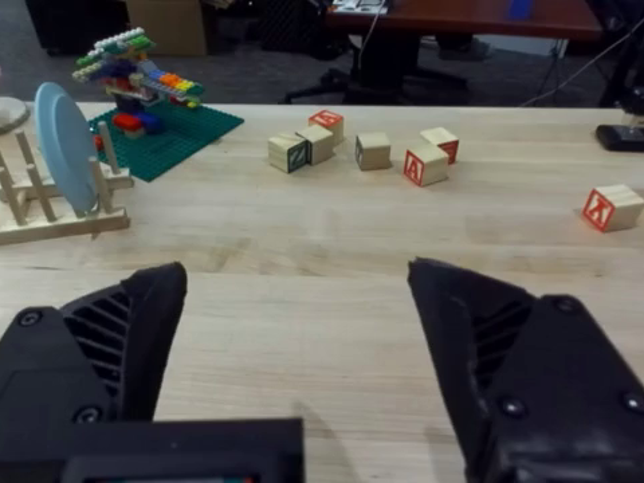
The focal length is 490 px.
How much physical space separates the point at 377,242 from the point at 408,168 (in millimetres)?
111

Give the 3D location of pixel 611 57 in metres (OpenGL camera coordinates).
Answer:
(1.626, 1.044, -2.846)

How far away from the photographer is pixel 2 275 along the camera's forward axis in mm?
392

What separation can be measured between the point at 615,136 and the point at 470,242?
0.259 metres

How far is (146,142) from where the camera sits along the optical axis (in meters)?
0.549

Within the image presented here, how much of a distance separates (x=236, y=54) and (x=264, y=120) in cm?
271.7

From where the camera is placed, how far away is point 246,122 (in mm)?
595

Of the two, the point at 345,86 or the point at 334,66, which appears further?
the point at 334,66

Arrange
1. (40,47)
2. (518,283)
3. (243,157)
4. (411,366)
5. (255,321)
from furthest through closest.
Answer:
1. (40,47)
2. (243,157)
3. (518,283)
4. (255,321)
5. (411,366)

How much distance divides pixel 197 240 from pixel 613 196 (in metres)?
0.365

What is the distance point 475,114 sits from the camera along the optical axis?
621 mm

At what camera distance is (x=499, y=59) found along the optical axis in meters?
2.984

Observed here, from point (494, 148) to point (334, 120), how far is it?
18.2cm

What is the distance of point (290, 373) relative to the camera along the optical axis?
1.083ft

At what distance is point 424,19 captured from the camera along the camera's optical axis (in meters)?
1.240

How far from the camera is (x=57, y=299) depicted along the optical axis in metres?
0.373

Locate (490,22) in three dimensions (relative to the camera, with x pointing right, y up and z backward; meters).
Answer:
(0.415, 0.544, -1.231)

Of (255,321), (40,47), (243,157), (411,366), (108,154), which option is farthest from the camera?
(40,47)

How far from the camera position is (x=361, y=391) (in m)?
0.322

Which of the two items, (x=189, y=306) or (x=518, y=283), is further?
(x=518, y=283)

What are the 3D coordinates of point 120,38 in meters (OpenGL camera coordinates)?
(-0.221, 0.223, -0.523)

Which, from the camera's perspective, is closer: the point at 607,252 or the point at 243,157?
the point at 607,252

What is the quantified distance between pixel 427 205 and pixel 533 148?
0.571 ft
